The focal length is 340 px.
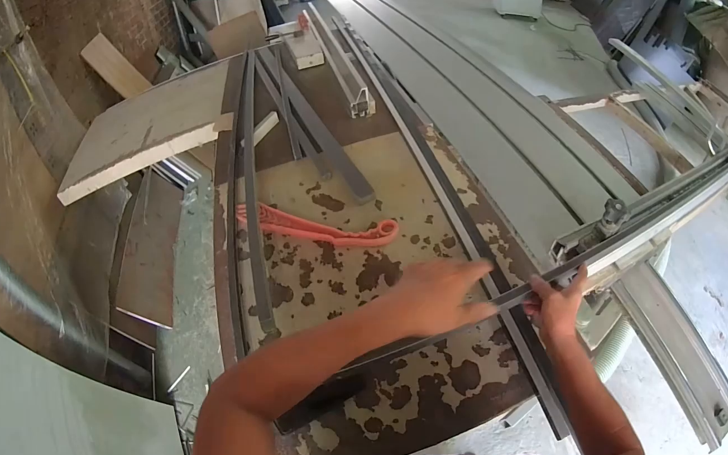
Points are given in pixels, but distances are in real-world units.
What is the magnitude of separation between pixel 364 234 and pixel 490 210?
0.269 m

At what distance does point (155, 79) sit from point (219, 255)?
259.1cm

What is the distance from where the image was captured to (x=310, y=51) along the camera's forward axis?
4.124 ft

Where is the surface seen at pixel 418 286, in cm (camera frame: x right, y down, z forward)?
(5.6, 6.2, 35.4)

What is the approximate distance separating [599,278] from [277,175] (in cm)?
76.5

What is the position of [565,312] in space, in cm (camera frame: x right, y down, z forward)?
(26.5, 11.9, 39.3)

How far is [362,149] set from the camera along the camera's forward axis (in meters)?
0.836

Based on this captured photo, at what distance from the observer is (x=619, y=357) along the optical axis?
114.0 centimetres

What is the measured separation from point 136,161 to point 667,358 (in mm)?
1683

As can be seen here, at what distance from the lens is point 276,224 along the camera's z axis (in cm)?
71.3

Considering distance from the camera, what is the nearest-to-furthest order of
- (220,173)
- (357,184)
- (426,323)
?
(426,323) → (357,184) → (220,173)

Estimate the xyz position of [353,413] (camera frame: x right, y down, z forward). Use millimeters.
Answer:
(-25, 284, 473)

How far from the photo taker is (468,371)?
492 mm

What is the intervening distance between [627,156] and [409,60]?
205.3cm

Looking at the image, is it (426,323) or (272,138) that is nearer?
(426,323)

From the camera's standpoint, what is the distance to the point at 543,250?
606mm

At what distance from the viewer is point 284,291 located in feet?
2.039

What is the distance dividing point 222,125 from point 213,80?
1.566ft

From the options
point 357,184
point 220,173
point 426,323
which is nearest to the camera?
point 426,323

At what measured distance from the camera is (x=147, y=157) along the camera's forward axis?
3.471 feet

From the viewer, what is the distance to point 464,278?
1.187 ft

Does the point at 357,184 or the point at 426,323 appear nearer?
the point at 426,323
